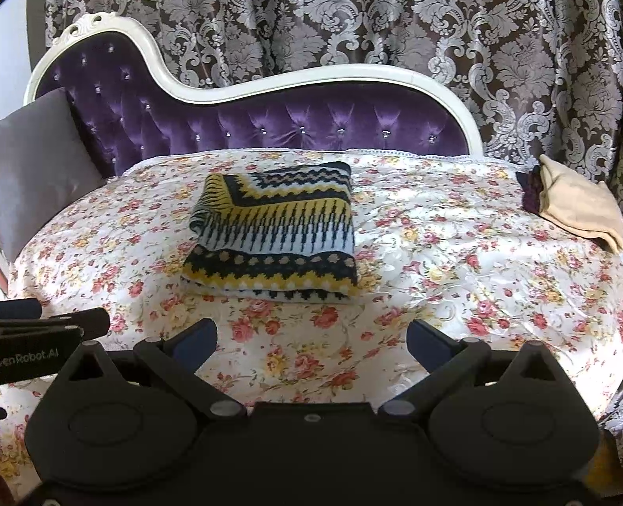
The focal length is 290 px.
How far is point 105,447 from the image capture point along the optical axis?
0.116ft

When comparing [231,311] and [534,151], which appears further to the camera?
[534,151]

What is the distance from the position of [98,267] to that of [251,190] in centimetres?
26.1

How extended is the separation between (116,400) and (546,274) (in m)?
0.402

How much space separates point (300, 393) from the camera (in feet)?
0.739

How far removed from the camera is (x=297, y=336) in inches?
10.34

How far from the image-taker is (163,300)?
304mm

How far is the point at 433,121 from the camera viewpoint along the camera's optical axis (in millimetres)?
515

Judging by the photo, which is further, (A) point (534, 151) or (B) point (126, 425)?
(A) point (534, 151)

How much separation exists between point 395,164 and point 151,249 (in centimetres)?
44.8

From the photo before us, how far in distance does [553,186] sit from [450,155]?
0.239m

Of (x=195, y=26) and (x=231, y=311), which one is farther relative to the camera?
(x=195, y=26)

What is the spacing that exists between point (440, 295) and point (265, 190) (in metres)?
0.252

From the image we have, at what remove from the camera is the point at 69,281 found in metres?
0.338

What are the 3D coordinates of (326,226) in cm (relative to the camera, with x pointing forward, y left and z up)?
(32.0, -1.6, 3.0)

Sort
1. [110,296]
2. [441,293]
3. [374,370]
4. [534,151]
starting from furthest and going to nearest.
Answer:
[534,151] > [110,296] > [441,293] > [374,370]

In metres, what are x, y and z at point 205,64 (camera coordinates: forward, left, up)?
(0.588, 0.266, 0.473)

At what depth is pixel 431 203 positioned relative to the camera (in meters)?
0.412

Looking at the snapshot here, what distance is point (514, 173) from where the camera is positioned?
493mm

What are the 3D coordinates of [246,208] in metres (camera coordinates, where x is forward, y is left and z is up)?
(0.355, 0.080, 0.055)

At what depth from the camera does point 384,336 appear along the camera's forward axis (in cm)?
24.6

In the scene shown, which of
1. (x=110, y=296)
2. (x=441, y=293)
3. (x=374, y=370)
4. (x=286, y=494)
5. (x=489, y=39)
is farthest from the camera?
(x=489, y=39)

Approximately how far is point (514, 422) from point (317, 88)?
0.633m
